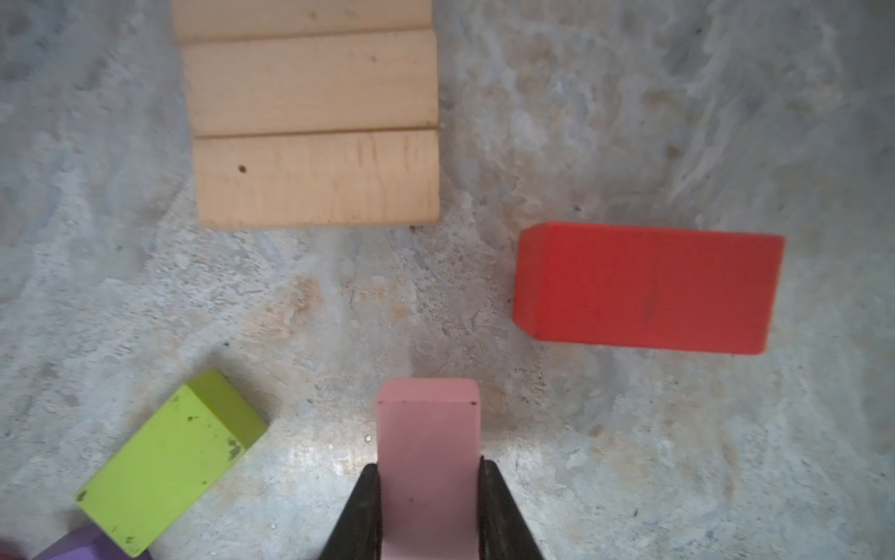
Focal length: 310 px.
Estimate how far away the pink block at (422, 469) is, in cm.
8.7
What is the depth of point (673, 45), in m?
0.100
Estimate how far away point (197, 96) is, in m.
0.094
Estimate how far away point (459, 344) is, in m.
0.114
